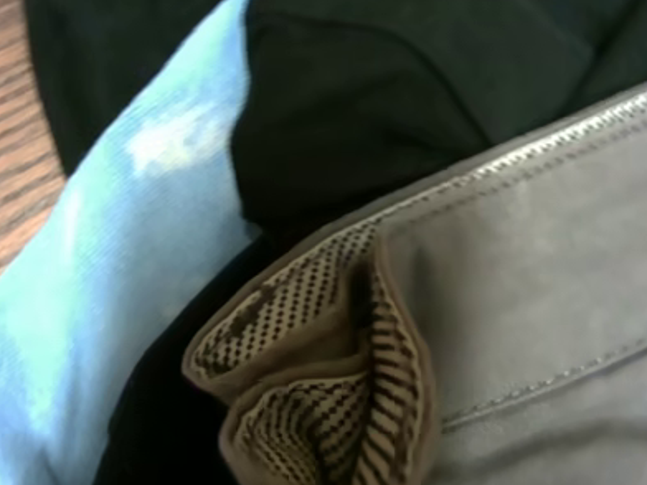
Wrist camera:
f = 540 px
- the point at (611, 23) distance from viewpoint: 0.109 meters
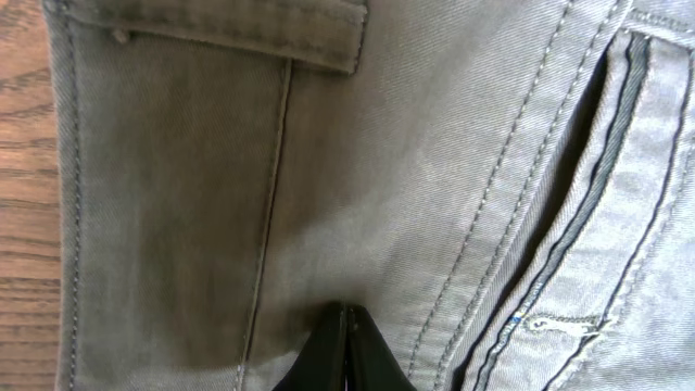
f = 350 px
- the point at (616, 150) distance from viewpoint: 0.091 meters
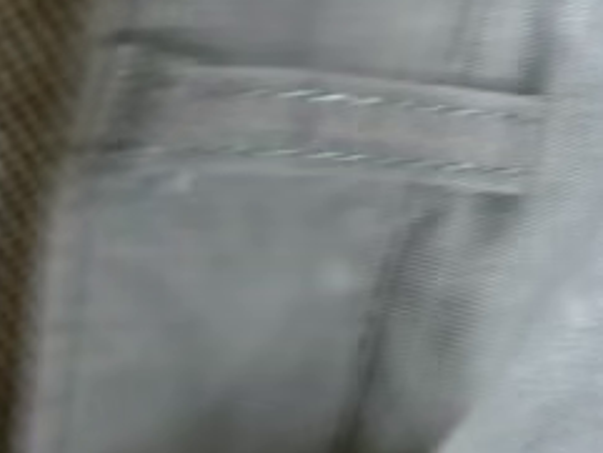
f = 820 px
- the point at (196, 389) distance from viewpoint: 0.109 meters
